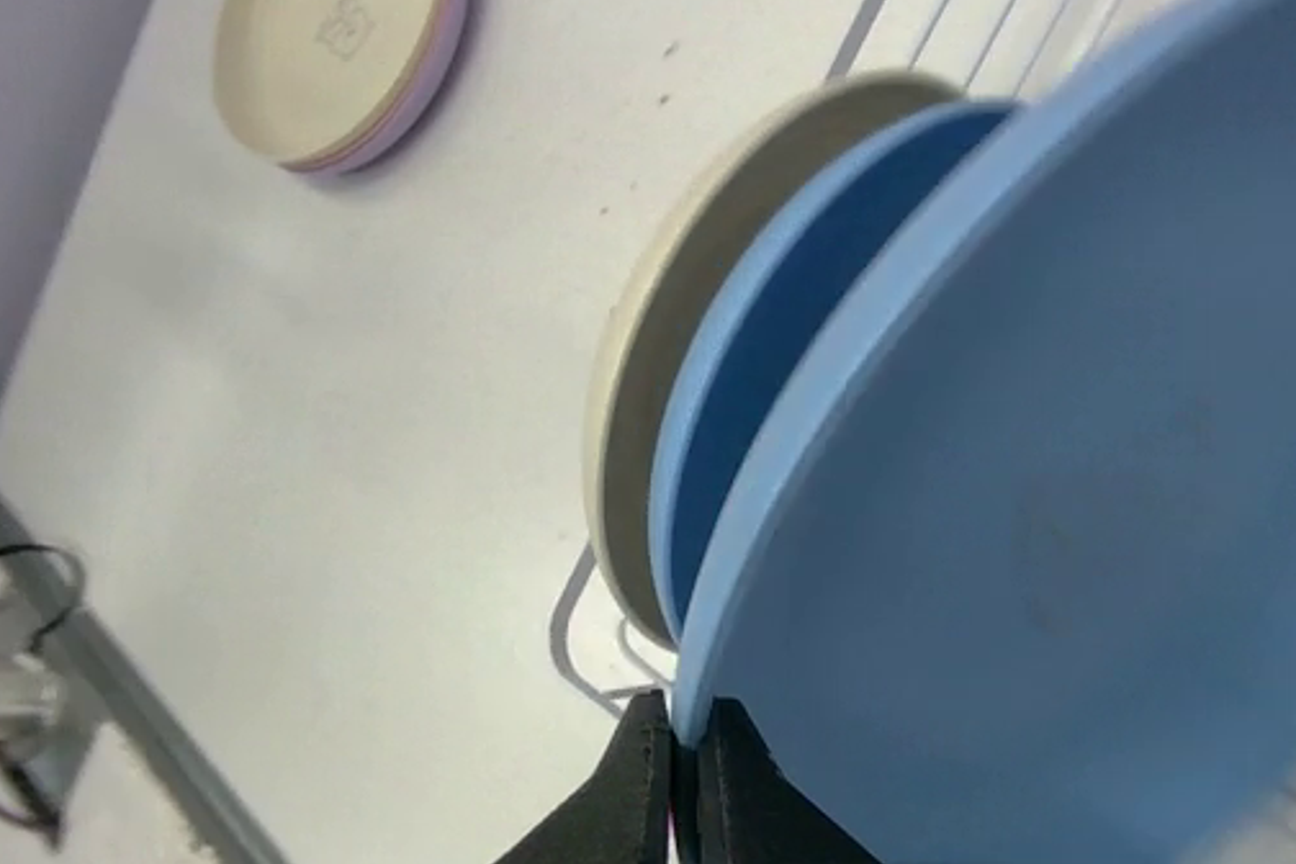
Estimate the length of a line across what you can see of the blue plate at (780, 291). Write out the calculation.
Actual size ≈ 12.5 cm
Opposite edges: (651, 538), (920, 112)
Size in pixels = sqrt((920 - 651)^2 + (538 - 112)^2) = 504 px
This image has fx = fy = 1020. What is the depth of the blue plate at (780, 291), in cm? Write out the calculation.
Distance = focal length * actual size / size in pixels = 1020 * 12.5 / 504 = 25.3 cm
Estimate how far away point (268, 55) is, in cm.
68.1
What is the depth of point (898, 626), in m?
0.179
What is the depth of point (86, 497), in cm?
77.9
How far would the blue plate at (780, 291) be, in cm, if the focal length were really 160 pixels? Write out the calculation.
Distance = focal length * actual size / size in pixels = 160 * 12.5 / 504 = 4.0 cm
